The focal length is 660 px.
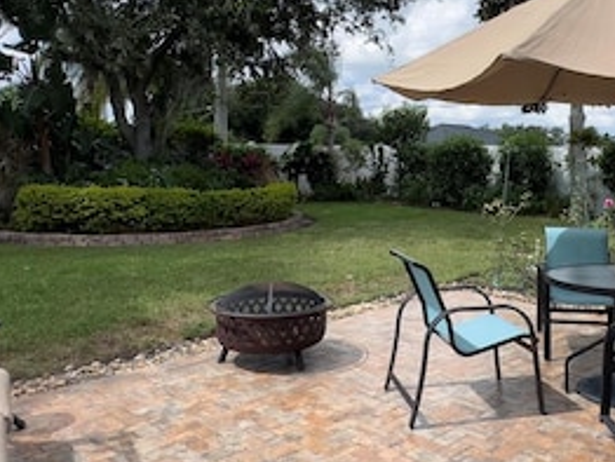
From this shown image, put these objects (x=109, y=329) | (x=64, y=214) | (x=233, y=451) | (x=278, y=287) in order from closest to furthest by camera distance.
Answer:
(x=233, y=451) < (x=278, y=287) < (x=109, y=329) < (x=64, y=214)

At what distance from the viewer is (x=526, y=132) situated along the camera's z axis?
650 inches

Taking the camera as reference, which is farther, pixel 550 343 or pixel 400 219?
pixel 400 219

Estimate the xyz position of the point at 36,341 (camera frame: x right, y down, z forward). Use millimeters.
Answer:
(-2336, 928, 6295)

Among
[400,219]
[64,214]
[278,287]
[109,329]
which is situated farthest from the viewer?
[400,219]

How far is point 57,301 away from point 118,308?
0.90m

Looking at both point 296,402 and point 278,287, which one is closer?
point 296,402

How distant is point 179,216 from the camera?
1313 centimetres

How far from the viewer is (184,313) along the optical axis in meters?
7.17

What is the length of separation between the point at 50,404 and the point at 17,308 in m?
3.08

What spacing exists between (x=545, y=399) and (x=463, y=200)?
1375cm

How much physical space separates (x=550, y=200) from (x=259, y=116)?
17.5 metres

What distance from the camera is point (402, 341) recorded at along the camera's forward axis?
598 cm

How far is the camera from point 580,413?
420cm

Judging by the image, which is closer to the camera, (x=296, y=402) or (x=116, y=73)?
(x=296, y=402)

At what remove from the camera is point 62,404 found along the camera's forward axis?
15.9 ft

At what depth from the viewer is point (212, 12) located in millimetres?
13423

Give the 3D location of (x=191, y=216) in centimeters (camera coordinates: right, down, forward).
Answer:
(-217, -35, 1325)

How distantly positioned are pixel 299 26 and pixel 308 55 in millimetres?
750

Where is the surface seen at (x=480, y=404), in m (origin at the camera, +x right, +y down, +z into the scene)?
(1.19, 1.15, 4.46)

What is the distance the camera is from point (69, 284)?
876 centimetres

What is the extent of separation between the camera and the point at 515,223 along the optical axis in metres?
14.4

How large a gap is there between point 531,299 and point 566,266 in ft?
7.13
